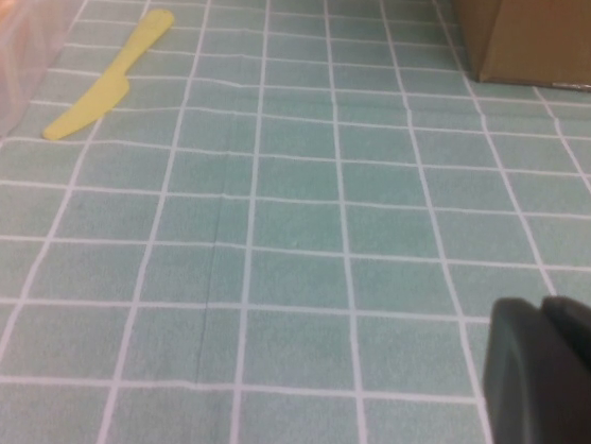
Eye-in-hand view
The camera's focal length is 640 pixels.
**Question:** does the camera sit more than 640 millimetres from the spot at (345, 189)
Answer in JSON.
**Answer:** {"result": false}

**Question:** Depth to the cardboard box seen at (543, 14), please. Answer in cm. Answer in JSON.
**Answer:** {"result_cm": 40.2}

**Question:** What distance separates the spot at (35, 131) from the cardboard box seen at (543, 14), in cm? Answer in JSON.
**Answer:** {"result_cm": 31.4}

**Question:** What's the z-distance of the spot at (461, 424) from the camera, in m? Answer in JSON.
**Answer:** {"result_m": 0.237}

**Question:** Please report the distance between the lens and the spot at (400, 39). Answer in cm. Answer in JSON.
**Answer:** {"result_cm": 48.2}

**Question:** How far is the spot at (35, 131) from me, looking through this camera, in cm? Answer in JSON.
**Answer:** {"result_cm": 37.0}

